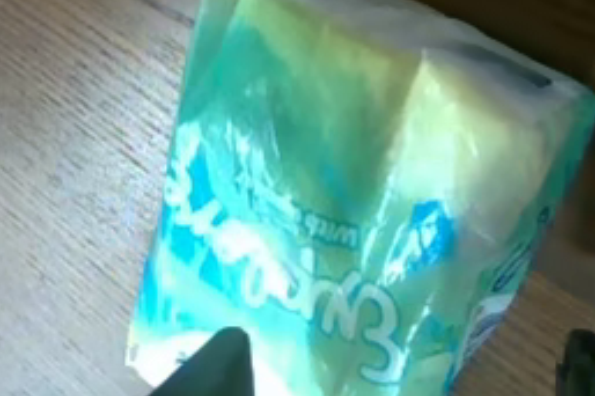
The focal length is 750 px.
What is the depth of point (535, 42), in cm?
10.9
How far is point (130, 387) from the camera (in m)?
0.171
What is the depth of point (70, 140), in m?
0.163
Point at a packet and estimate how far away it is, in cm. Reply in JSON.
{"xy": [350, 223], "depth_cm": 9.2}
